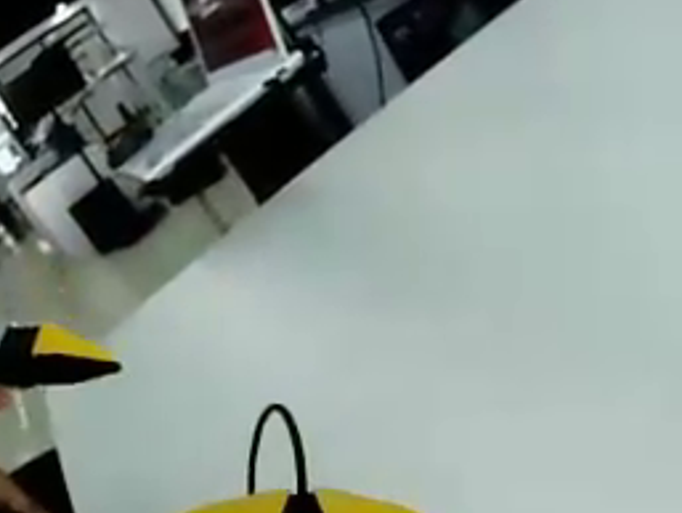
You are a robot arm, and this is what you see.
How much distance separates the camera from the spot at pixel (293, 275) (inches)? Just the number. 18.7
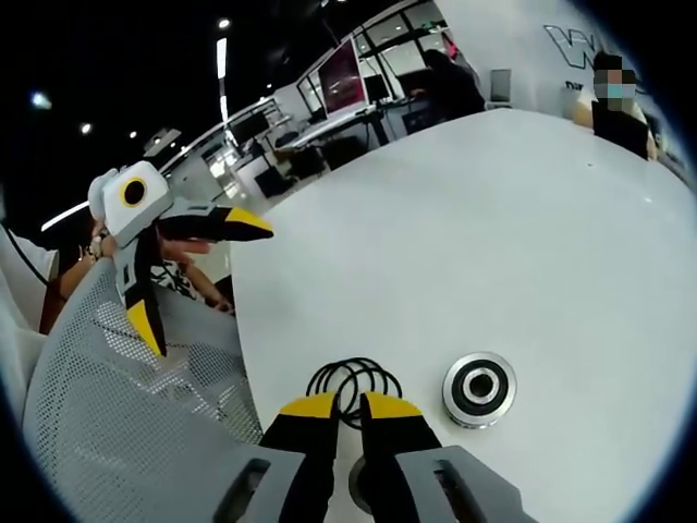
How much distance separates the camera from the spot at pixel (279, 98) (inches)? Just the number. 157.2
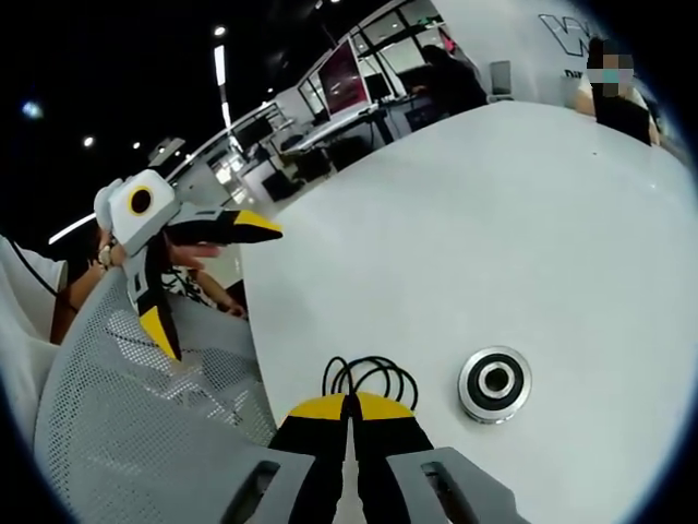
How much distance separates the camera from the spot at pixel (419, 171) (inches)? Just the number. 13.3
